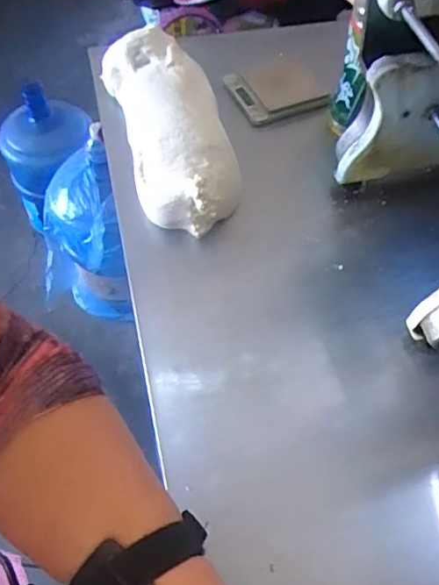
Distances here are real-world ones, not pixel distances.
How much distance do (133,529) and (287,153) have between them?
571 mm

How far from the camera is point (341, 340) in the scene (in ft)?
1.96

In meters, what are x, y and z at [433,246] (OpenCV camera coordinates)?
(0.255, -0.055, 0.653)

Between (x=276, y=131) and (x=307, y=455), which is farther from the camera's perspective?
(x=276, y=131)

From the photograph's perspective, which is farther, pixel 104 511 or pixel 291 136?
pixel 291 136

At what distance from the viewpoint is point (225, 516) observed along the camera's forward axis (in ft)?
1.66

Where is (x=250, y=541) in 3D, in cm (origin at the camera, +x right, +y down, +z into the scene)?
(2.8, 22.6, 49.4)

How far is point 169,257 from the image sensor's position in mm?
652

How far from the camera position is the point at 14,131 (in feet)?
4.29

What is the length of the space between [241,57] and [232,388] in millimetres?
592

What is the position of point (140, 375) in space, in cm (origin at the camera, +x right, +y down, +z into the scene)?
(-19.9, 21.0, 138.6)

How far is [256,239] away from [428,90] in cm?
24.7

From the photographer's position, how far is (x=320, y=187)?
0.72 metres

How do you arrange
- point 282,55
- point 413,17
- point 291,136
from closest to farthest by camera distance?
1. point 413,17
2. point 291,136
3. point 282,55

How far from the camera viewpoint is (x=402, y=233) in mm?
676

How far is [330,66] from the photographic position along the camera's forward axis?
0.93m

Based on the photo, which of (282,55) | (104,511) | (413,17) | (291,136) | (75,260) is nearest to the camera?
(104,511)

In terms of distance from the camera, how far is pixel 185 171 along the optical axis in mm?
635

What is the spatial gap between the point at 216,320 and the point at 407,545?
0.937 ft

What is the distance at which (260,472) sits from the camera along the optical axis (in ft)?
1.72

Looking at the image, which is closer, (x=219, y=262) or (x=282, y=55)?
(x=219, y=262)

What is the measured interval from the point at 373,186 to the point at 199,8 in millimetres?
592

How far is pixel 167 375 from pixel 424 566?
295mm
